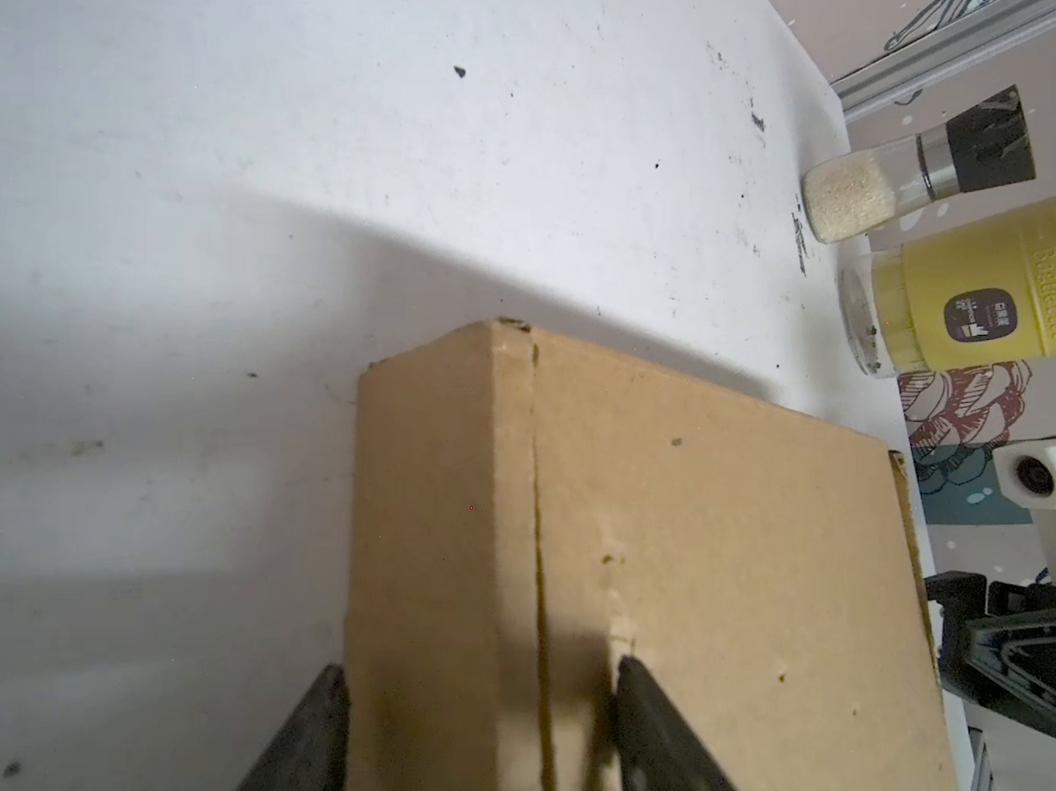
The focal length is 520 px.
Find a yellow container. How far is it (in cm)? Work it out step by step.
Location: (1009, 288)
Opposite edges: (969, 224), (997, 361)
Apparent span = sqrt((997 - 969)^2 + (361 - 224)^2) = 140 px
Real span ≈ 10.3 cm
Distance = focal length * real span / apparent span = 520 * 10.3 / 140 = 38.3 cm
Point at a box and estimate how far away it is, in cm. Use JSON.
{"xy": [596, 507], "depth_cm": 10.4}
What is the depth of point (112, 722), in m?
0.085
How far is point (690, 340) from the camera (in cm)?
24.6
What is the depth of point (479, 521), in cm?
8.9
